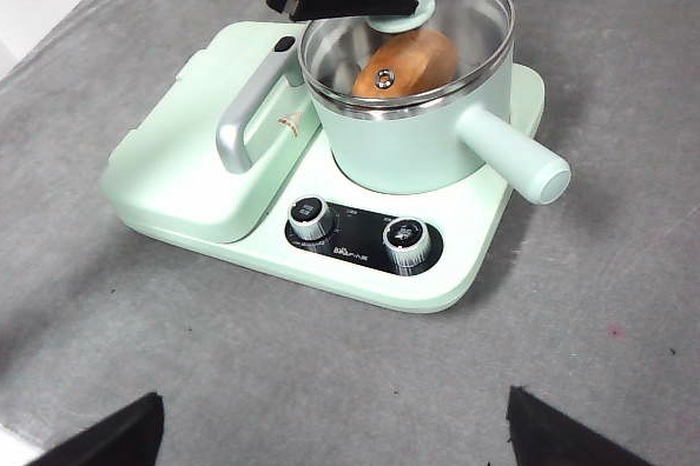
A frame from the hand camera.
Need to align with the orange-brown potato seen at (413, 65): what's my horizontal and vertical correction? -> Right: 5.7 cm, up: 7.8 cm.
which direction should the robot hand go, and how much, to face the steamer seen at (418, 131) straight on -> Right: 5.9 cm, up: 3.6 cm.
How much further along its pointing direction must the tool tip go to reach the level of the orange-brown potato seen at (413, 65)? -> 30.7 cm.
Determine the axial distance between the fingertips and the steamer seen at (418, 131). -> 27.7 cm.
